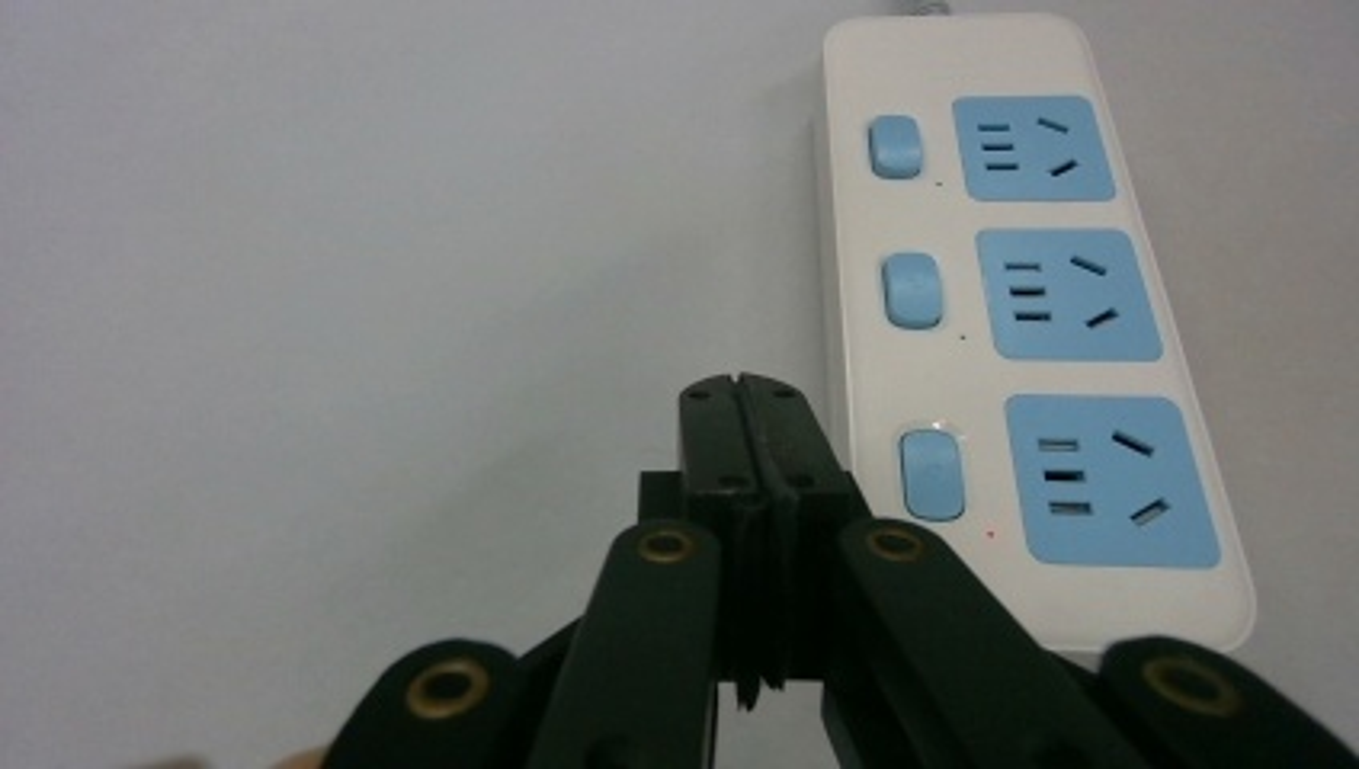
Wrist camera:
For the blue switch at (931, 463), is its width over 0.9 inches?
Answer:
No
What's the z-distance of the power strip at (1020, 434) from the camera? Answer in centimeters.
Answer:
14.0 centimeters
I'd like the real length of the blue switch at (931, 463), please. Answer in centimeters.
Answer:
1.8 centimeters
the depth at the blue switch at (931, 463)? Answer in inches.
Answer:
5.5 inches
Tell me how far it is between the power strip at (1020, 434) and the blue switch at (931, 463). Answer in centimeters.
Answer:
1.9 centimeters
